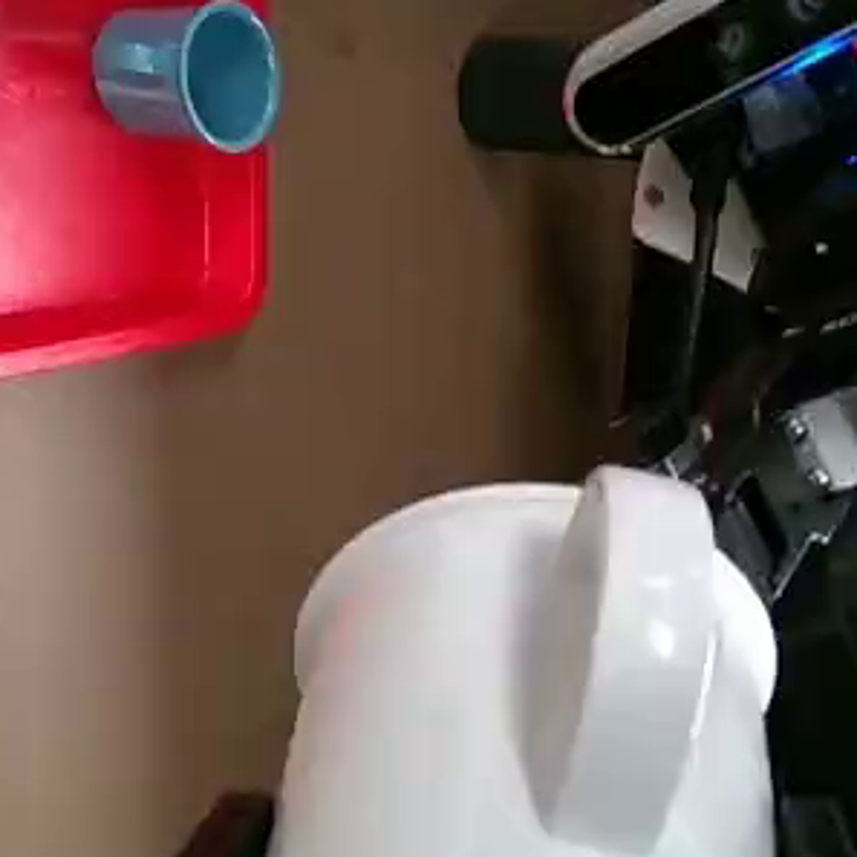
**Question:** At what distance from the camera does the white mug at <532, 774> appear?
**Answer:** Around 4.7 in

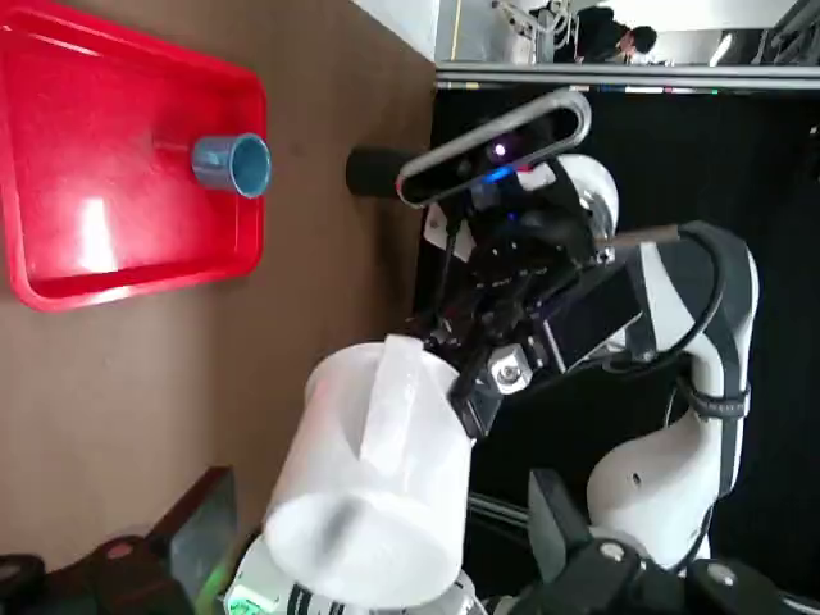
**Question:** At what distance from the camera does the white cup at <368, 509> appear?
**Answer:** Around 8.1 in

